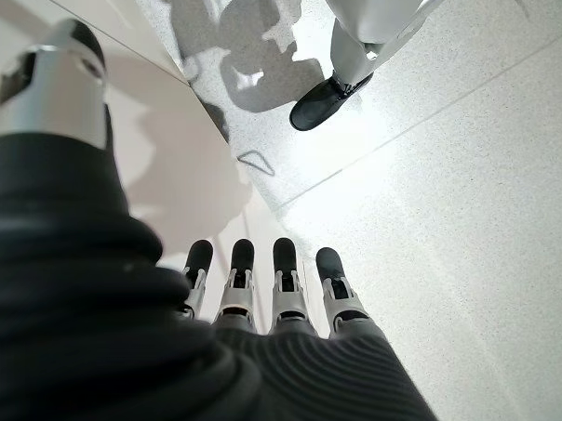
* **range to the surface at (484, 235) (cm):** 65.6
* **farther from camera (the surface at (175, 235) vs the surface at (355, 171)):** surface at (355, 171)
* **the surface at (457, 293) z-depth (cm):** 66.7
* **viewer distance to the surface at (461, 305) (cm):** 66.9
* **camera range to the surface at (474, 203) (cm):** 64.6
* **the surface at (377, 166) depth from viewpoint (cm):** 62.8
